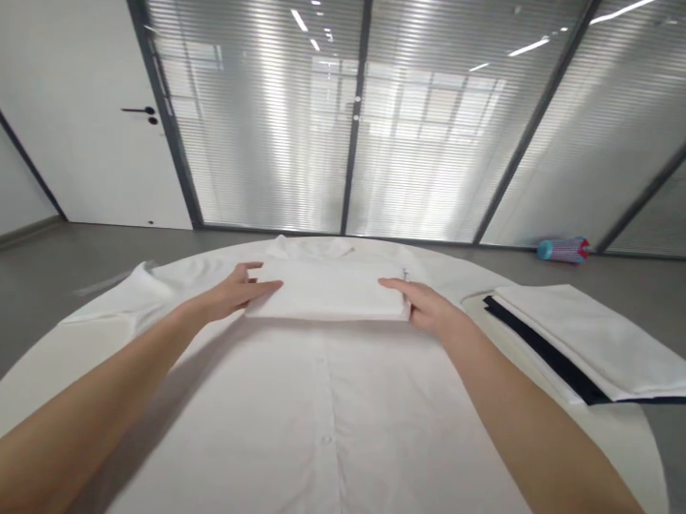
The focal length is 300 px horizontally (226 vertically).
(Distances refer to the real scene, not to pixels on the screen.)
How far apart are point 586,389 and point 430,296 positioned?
22.7 cm

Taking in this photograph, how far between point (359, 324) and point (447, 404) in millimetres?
193

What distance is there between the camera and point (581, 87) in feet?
7.667

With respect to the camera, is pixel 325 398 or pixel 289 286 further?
pixel 289 286

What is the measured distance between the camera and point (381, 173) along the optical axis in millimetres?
6184

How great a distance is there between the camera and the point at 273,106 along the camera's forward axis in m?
3.351

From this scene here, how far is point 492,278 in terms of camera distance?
0.620 m

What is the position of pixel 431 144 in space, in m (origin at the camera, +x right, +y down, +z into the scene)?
(1.846, -3.042, 6.284)

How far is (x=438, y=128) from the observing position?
6.244m

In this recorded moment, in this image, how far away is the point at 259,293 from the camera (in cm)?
43.3

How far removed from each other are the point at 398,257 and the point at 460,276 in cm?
14.3

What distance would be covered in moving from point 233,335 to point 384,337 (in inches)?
8.75

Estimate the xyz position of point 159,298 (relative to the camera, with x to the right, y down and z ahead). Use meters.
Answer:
(-0.309, 0.095, 0.527)

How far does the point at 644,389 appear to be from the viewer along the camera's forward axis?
11.46 inches

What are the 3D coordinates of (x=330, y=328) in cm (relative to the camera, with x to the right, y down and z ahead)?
(-1.8, 14.8, 46.4)

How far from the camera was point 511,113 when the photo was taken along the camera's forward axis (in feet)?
15.016

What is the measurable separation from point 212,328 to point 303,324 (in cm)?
13.2

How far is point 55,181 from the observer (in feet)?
7.237

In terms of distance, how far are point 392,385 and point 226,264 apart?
1.473 feet
